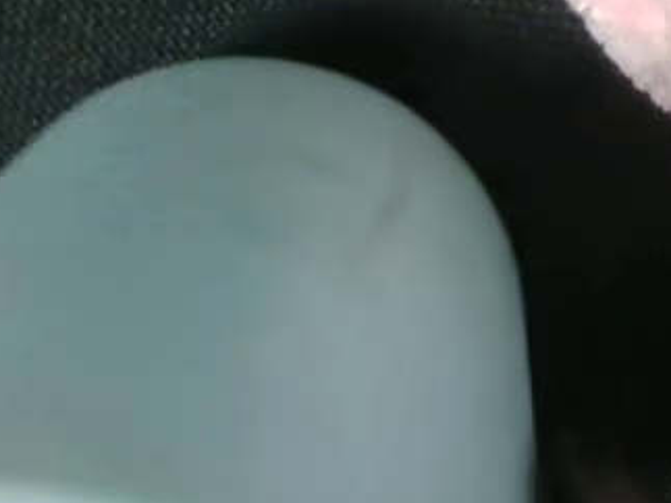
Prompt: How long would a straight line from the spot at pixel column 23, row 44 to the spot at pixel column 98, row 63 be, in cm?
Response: 1.0 centimetres.

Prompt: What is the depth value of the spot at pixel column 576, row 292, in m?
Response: 0.173 metres.

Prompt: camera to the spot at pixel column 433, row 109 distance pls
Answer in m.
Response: 0.170 metres.

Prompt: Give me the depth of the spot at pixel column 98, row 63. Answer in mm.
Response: 175 millimetres.

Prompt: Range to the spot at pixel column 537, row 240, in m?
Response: 0.173 metres.

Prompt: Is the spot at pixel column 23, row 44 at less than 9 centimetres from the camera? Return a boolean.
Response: False

